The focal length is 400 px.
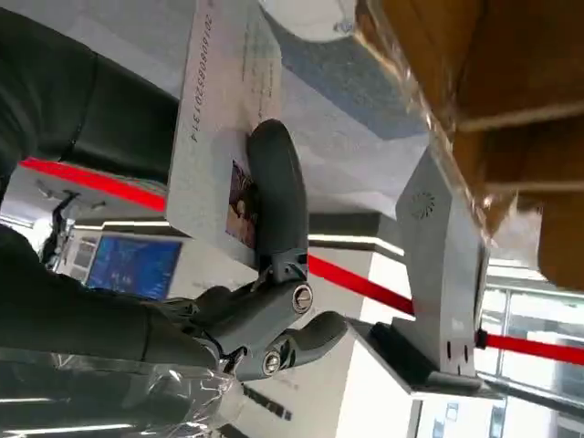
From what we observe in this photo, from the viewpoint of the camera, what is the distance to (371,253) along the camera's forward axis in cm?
332.6

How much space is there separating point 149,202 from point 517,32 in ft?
2.38

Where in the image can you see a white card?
(222, 119)

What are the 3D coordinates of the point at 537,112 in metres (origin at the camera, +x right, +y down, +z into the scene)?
(0.057, -0.025, 0.095)

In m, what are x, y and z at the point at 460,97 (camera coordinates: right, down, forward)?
(0.046, -0.033, 0.110)

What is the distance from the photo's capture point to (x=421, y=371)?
3.451 feet

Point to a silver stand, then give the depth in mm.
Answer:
[443, 275], 1171 mm

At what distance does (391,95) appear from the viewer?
168.8cm

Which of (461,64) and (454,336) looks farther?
(454,336)

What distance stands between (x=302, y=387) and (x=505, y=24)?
3.56 meters

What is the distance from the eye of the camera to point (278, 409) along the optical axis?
3432 mm

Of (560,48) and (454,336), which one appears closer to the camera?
(560,48)

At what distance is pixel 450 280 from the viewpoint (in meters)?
1.19

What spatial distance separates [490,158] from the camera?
0.396ft

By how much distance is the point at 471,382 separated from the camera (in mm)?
1167

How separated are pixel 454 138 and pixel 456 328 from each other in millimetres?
1200

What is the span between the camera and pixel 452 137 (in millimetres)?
112

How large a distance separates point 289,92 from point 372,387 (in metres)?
2.56

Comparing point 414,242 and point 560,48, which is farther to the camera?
point 414,242
